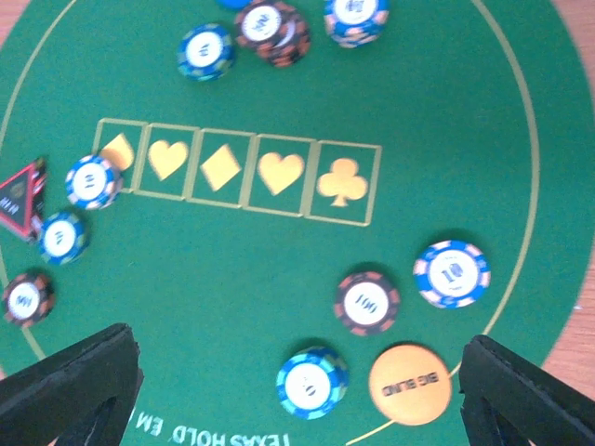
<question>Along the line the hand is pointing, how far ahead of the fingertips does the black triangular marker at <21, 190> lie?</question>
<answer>I'd say 19.7cm.</answer>
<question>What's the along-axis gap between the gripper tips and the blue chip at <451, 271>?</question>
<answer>The blue chip at <451, 271> is 11.5cm ahead.</answer>
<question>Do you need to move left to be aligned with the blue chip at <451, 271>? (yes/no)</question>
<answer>No</answer>
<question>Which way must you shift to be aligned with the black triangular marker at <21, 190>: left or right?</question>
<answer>The black triangular marker at <21, 190>? left.</answer>
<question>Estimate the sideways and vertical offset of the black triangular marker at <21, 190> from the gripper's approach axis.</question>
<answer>Shift 22.7cm to the left and 3.1cm down.</answer>
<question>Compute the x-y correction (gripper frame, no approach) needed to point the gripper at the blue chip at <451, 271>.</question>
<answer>It's 8.9cm to the right and 5.0cm down in the gripper's frame.</answer>
